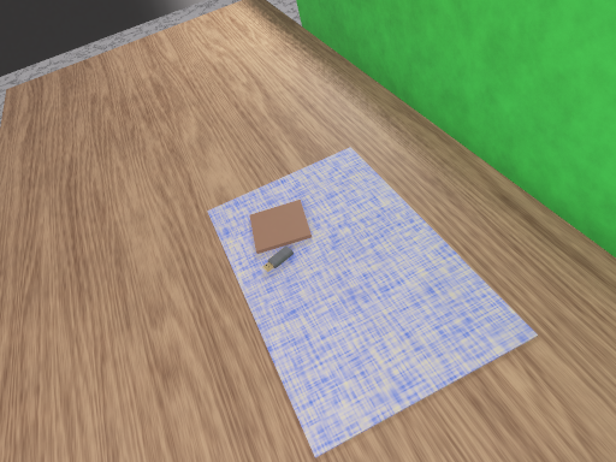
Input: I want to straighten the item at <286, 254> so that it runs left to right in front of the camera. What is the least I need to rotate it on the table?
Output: approx. 41°
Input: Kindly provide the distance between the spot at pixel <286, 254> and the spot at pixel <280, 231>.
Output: approx. 6 cm
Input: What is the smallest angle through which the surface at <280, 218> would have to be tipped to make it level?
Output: approx. 0°
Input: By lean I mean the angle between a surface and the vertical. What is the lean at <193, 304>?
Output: approx. 90°
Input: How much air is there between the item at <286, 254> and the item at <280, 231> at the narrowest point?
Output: approx. 1 cm
